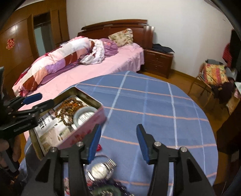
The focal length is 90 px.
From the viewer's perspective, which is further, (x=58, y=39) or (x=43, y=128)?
(x=58, y=39)

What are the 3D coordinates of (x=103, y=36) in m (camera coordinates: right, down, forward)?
(-0.303, -1.478, 1.660)

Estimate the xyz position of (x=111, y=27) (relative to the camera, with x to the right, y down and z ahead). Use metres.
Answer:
(-0.121, -1.629, 1.506)

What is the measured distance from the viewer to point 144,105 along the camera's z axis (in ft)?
0.862

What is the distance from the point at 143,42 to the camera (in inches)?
55.53

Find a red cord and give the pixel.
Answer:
(99,147)

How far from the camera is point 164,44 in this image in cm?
142.2

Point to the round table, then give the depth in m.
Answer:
[150,102], 0.270 m

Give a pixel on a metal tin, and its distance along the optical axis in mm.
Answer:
(90, 125), 197 mm

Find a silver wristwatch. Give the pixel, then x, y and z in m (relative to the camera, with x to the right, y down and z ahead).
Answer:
[101, 169], at (-0.032, 0.130, 0.146)

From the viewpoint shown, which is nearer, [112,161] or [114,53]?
[112,161]

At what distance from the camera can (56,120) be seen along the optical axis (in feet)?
0.757

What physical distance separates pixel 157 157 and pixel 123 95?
0.246m

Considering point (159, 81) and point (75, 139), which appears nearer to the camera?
point (75, 139)

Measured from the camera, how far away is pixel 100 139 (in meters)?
0.201

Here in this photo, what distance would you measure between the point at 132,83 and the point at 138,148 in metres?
0.234

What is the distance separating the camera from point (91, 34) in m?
1.773

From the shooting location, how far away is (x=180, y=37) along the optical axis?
1125 mm

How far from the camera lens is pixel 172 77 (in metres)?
1.545

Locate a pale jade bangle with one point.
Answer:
(84, 114)

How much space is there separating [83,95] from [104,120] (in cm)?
10.4

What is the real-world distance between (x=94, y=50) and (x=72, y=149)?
44.95 inches
